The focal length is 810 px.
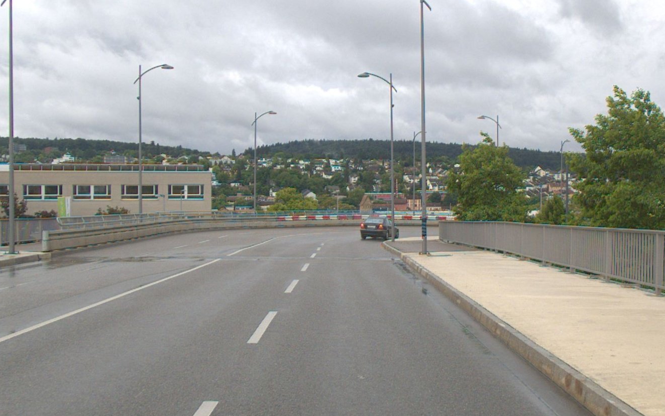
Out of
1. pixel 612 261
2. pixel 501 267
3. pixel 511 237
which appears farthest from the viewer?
pixel 511 237

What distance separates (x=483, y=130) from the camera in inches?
1519

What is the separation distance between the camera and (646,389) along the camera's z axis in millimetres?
6193

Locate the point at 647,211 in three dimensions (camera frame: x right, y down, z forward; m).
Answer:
(11.74, 0.14, 29.78)

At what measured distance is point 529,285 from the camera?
14431mm

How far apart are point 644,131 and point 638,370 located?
2323cm

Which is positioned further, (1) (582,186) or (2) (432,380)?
(1) (582,186)

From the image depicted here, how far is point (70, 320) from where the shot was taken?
11.2 m

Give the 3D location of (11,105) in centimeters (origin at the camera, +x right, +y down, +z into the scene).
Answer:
(-1031, -316, 2648)

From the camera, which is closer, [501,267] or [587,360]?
[587,360]

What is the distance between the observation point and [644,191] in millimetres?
27429

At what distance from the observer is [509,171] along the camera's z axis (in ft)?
128

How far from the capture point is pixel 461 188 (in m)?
39.1

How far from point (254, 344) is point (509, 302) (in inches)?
177

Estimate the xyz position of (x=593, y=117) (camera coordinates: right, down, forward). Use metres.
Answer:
(9.46, -3.10, 29.01)

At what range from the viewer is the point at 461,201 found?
38.8m

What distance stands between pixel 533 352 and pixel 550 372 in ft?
2.44

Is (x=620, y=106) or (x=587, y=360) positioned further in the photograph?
(x=620, y=106)

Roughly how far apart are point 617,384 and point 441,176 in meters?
32.9

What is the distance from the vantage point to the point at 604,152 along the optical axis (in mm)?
29190

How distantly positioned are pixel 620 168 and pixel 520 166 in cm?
1037

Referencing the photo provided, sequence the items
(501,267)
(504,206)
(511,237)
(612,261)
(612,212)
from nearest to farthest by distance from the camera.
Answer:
(612,261) → (501,267) → (511,237) → (612,212) → (504,206)

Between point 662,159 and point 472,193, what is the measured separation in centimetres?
1202
